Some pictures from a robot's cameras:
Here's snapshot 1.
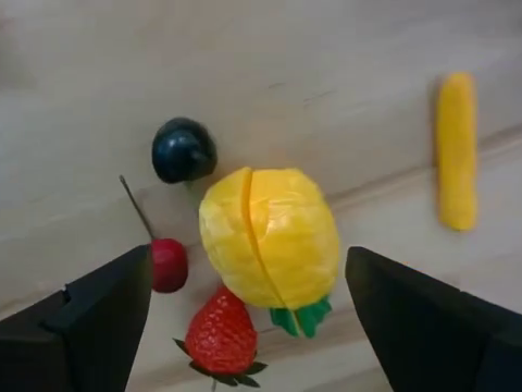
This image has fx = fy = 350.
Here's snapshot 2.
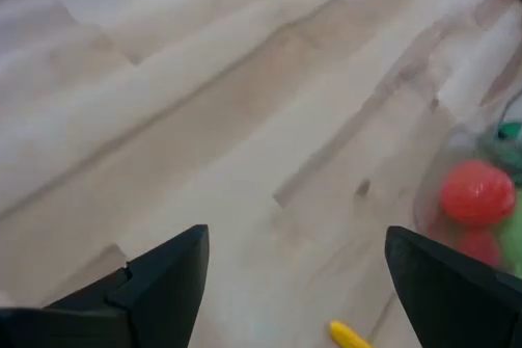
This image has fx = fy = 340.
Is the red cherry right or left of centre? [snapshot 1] Left.
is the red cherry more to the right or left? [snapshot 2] Right.
